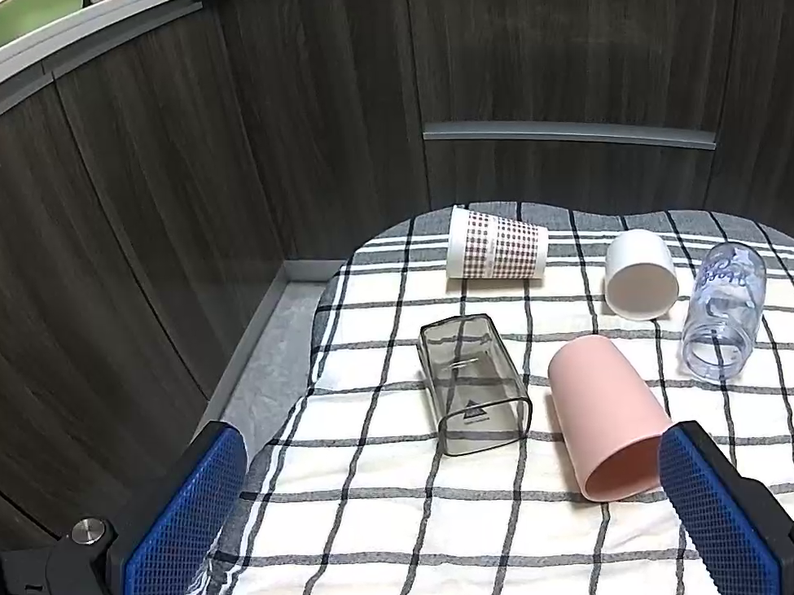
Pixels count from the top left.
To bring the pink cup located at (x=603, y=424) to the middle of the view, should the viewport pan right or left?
right

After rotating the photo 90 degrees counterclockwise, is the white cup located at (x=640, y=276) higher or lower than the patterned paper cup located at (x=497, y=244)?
higher

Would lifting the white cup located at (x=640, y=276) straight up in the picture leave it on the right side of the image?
yes

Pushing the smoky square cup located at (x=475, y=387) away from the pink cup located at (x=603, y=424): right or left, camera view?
left

